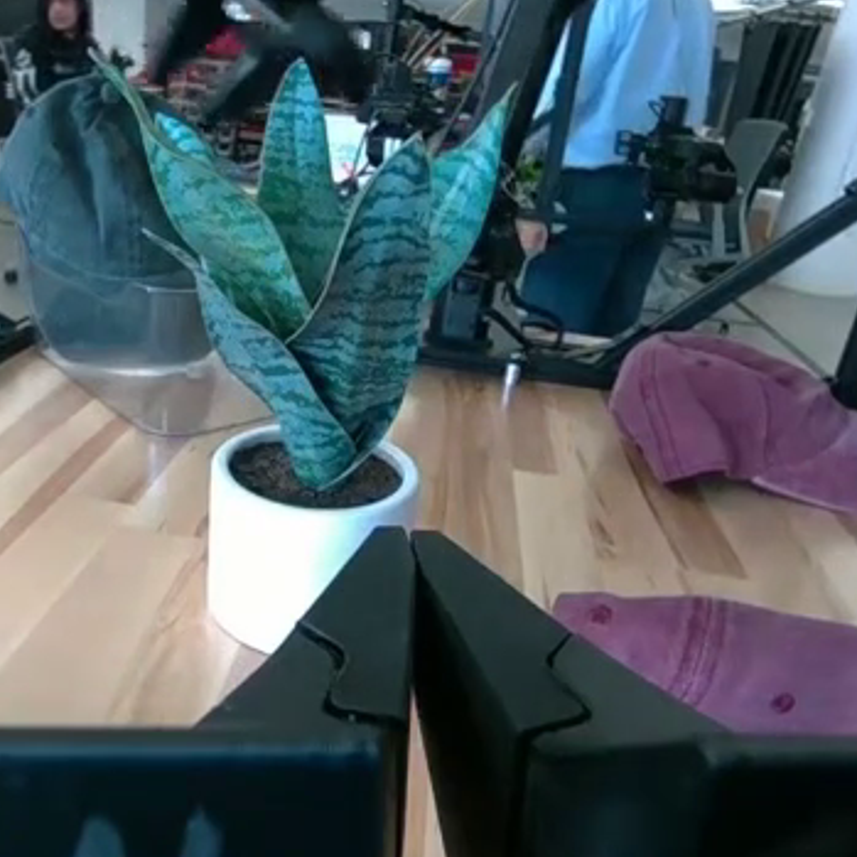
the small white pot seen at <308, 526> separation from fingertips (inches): 9
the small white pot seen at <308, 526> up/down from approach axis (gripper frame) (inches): 4 down
